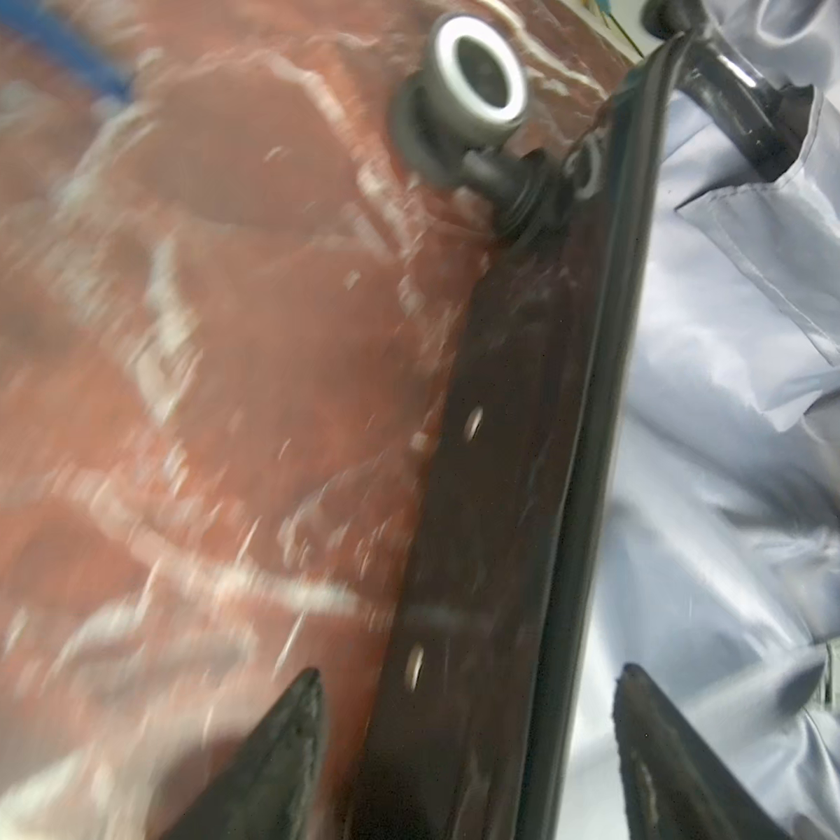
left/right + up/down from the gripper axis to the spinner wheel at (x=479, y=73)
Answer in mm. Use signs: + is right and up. (5, 126)
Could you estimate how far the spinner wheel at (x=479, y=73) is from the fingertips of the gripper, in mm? 254
